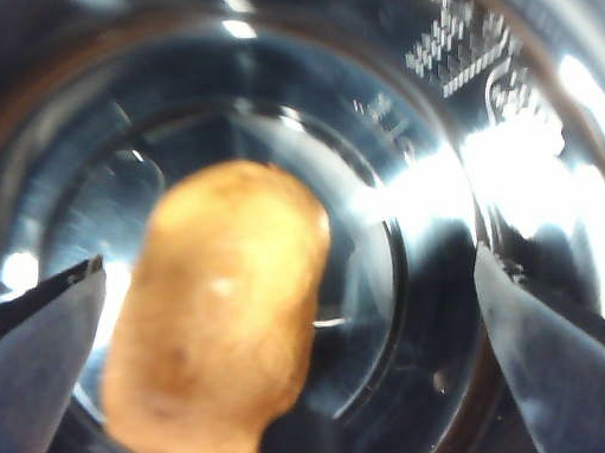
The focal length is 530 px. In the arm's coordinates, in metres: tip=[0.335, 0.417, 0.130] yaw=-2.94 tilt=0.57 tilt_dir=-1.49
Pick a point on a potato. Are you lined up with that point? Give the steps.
Potato: at (218, 299)
Spot straight below the gripper: (292, 270)
Error right in the picture ~ -0.019 m
Error up in the picture ~ -0.007 m
Picture right, in the arm's axes = (cos(yaw), sin(yaw)) = (cos(-2.94), sin(-2.94)) = (-0.980, -0.200)
Picture up, in the arm's axes = (-sin(yaw), cos(yaw)) = (0.200, -0.980)
Move = error right * picture right + error up * picture up = -0.019 * (-0.980, -0.200) + (-0.007) * (0.200, -0.980) = (0.017, 0.011) m
Goal = tip + move = (0.335, 0.417) + (0.017, 0.011) = (0.352, 0.428) m
Distance to move = sqrt(0.017**2 + 0.011**2) = 0.02025 m
Lined up (within 0.02 m)? 0.02025 >= 0.02, so no
